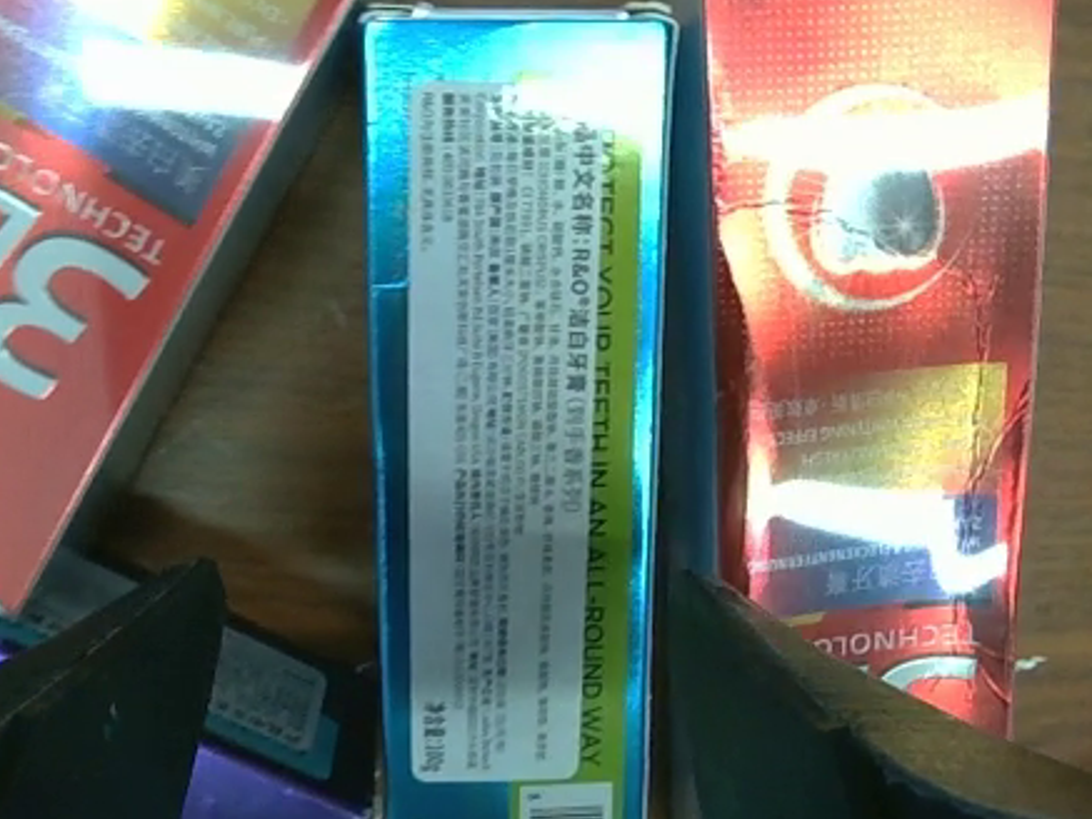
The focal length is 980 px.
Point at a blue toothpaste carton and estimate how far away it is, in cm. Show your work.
Position in the image: (521, 395)
Endpoints: (378, 513), (653, 513)
Size in pixels = 653 - 378 = 275 px
Real size ≈ 4.6 cm
Depth = focal length * real size / size in pixels = 980 * 4.6 / 275 = 16.4 cm
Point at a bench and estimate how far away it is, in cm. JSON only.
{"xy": [291, 358], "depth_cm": 19.6}
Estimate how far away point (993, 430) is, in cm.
16.5
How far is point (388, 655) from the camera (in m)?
0.17
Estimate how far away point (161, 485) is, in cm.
20.0
